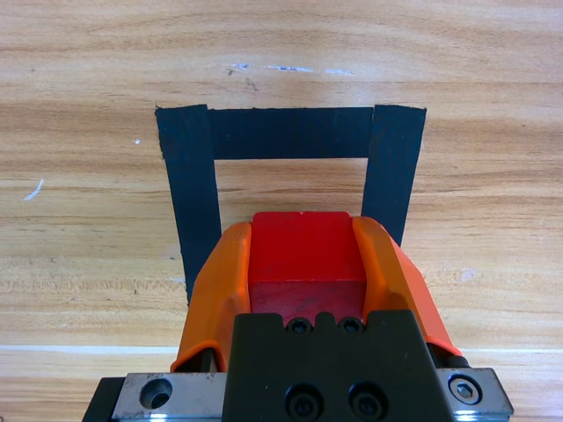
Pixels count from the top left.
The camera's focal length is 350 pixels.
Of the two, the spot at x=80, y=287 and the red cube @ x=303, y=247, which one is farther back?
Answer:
spot at x=80, y=287
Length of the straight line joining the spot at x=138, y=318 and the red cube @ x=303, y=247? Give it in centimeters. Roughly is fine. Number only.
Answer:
11
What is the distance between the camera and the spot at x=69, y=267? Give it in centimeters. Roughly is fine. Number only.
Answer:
17
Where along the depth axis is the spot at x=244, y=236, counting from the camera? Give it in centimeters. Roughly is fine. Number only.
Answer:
13
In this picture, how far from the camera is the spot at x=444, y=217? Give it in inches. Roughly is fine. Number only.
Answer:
6
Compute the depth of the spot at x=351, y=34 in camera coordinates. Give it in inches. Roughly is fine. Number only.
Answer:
5
